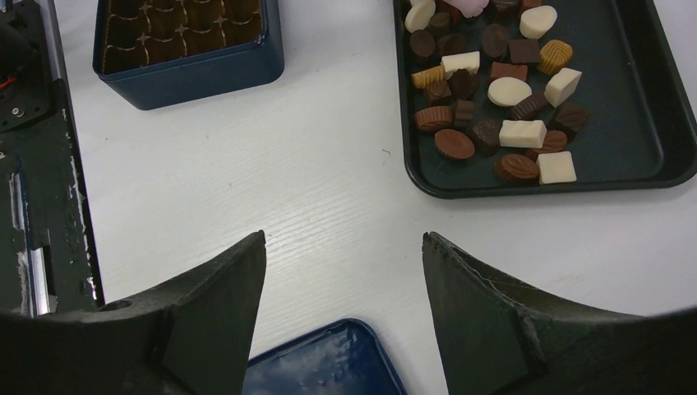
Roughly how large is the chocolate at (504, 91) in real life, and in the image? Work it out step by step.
Physical span ≈ 3.9 cm
Opposite edges: (487, 91), (531, 91)
Span in the image = 531 - 487 = 44 px
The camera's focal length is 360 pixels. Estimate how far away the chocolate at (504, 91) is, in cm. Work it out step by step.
Distance from the camera = focal length · physical span / span in the image = 360 · 3.9 / 44 = 31.9 cm
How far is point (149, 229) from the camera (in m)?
0.355
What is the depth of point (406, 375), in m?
0.284
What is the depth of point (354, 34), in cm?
39.5
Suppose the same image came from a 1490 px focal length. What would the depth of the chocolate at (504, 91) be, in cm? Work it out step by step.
Distance from the camera = focal length · physical span / span in the image = 1490 · 3.9 / 44 = 132.1 cm
